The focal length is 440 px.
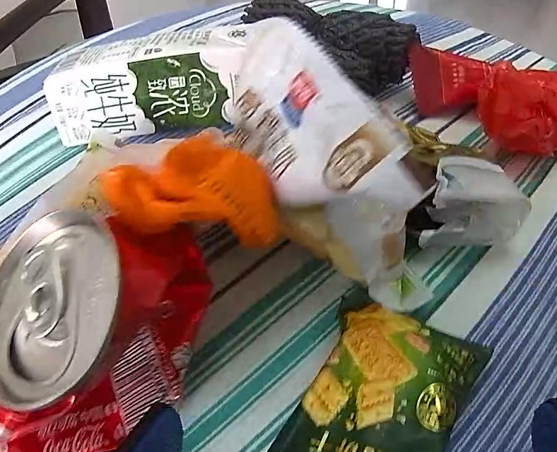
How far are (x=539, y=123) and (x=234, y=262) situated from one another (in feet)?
0.519

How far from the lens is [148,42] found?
21.4 centimetres

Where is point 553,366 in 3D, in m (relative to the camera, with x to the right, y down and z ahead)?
(0.096, 0.048, 0.125)

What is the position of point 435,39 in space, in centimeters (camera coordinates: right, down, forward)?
(12.5, -16.4, 32.8)

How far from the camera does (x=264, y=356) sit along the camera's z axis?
13.9cm

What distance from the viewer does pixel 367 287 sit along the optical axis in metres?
0.144

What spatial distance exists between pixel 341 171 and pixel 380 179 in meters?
0.011

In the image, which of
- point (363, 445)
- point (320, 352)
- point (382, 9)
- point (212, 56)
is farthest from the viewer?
point (382, 9)

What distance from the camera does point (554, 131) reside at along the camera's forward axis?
0.623ft

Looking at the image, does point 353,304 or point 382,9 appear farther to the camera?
point 382,9

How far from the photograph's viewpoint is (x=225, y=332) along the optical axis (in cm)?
14.6

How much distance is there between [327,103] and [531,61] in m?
0.294

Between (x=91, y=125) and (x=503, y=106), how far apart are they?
21.5 cm

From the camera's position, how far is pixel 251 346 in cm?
14.2

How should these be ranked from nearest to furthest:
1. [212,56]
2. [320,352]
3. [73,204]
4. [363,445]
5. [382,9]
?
1. [363,445]
2. [320,352]
3. [73,204]
4. [212,56]
5. [382,9]

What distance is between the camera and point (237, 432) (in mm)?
121

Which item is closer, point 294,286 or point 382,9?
point 294,286

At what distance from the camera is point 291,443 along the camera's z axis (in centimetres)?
10.5

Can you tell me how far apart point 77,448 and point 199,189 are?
8.1 centimetres

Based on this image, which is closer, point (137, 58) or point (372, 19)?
point (137, 58)

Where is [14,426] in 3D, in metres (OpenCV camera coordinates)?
(-0.082, 0.054, 0.102)

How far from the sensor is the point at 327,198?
0.126 m

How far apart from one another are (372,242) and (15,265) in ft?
0.358
